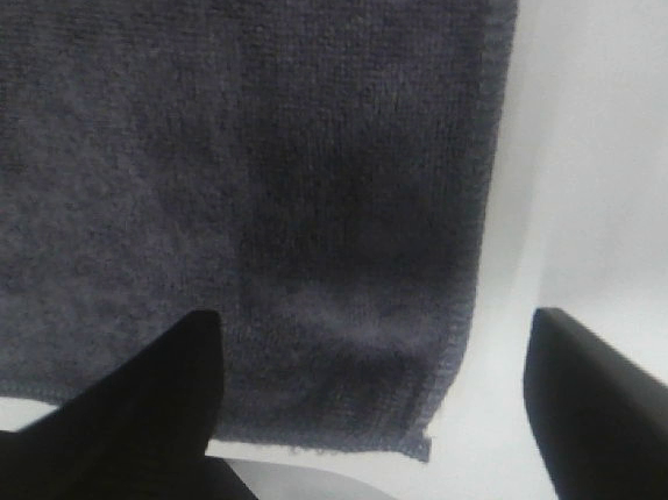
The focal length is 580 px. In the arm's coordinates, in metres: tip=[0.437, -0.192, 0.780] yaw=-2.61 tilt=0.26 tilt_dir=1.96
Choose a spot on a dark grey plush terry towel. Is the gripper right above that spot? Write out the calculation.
Dark grey plush terry towel: pixel (247, 127)
Going straight down, the gripper lands at: (376, 250)
Gap right in the picture ~ -0.030 m
Gap up in the picture ~ 0.032 m
Picture right, in the arm's axes = (cos(yaw), sin(yaw)) = (cos(-2.61), sin(-2.61)) = (-0.862, -0.507)
Picture up, in the arm's axes = (-sin(yaw), cos(yaw)) = (0.507, -0.862)
Move = gap right * picture right + gap up * picture up = -0.030 * (-0.862, -0.507) + 0.032 * (0.507, -0.862) = (0.042, -0.012) m
Goal = tip + move = (0.437, -0.192) + (0.042, -0.012) = (0.479, -0.204) m
Length of the move = sqrt(0.042**2 + (-0.012)**2) = 0.044 m
Lined up (within 0.02 m)? 0.044 >= 0.02, so no
